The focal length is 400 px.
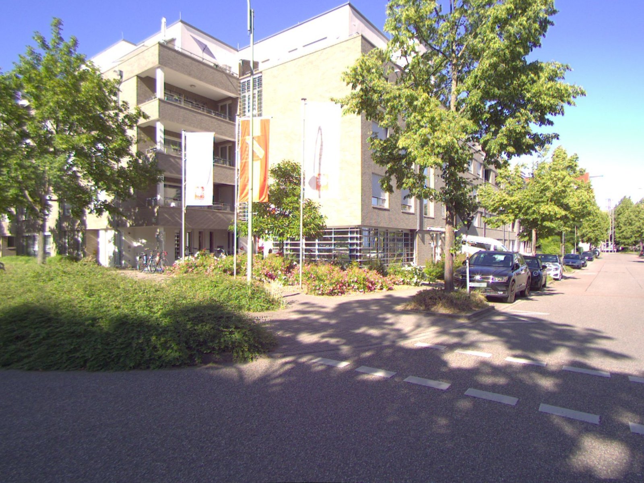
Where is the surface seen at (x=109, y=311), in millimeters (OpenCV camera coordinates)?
(-3103, 984, 5711)

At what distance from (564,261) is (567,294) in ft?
76.0

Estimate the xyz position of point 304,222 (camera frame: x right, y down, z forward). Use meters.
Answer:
(-0.71, -0.72, 15.81)

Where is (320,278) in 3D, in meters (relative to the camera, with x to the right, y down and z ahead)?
(-0.04, 1.13, 12.54)

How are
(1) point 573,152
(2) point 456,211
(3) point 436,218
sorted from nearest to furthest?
(2) point 456,211 → (1) point 573,152 → (3) point 436,218

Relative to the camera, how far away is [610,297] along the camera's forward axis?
13695 millimetres

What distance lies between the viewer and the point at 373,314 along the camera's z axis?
8.77 metres

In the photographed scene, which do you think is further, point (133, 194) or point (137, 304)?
point (133, 194)

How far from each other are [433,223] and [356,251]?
10304mm

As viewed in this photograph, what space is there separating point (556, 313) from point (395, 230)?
16.3 metres

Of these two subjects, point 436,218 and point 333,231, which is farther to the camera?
point 436,218

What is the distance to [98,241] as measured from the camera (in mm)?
27574

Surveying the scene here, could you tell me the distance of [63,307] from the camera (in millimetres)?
5725

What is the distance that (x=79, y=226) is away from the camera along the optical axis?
27.3 m

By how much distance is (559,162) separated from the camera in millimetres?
21683

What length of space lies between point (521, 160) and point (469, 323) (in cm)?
1849

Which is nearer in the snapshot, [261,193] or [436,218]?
[261,193]

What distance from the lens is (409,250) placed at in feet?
91.2

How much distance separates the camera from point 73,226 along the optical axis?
91.2 ft

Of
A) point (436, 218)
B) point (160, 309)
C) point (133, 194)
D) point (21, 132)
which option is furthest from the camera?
point (436, 218)

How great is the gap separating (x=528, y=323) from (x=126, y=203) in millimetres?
22504

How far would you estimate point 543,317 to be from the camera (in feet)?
30.3

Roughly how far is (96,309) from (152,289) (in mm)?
1058
